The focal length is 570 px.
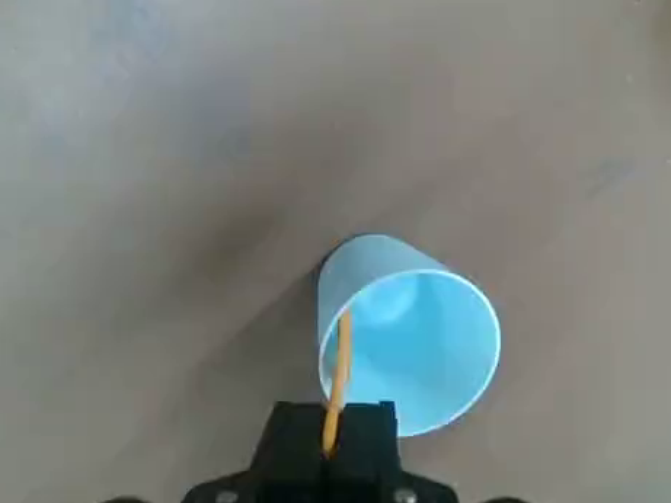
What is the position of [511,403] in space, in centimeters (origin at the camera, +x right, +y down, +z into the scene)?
(11.2, 9.6, 34.9)

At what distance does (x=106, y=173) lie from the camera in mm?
257

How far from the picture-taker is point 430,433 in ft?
1.118

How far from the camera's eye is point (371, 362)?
281mm

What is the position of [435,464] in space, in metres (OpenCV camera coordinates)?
(0.063, 0.134, 0.349)

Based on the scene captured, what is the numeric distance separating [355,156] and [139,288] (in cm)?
12.3

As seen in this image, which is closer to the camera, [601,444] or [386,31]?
[386,31]

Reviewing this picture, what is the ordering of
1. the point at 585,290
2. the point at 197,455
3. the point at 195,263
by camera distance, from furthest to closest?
the point at 585,290
the point at 197,455
the point at 195,263

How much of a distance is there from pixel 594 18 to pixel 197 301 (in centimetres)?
25.3

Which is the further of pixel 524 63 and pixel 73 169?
pixel 524 63

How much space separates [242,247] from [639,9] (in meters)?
0.246

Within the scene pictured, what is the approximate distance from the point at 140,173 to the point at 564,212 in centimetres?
22.8

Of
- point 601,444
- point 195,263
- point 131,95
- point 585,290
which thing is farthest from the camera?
point 601,444

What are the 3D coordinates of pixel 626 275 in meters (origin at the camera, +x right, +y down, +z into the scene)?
(0.183, 0.015, 0.342)

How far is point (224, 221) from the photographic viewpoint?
0.275m

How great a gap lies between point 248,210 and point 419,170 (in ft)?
0.294

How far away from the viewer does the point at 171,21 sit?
0.245m

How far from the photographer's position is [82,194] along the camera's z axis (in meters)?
0.257

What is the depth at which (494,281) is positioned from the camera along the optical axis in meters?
0.320

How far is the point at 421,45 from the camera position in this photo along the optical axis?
0.893 feet

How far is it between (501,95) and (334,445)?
0.735ft

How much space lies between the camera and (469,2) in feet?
0.890

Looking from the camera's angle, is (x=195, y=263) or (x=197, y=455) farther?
(x=197, y=455)
